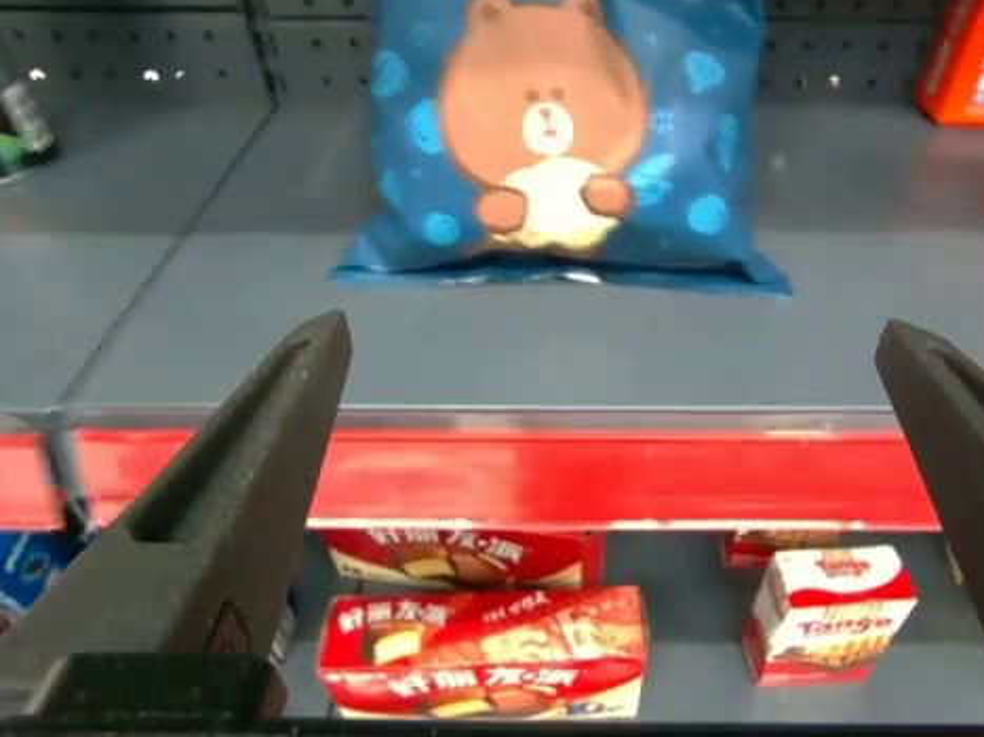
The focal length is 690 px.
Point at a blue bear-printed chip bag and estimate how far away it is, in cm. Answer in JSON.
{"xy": [565, 85], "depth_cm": 27.2}
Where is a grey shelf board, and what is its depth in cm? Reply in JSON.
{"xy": [890, 207], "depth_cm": 37.9}
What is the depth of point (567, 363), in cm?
28.3
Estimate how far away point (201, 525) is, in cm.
8.0
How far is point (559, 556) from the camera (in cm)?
56.8
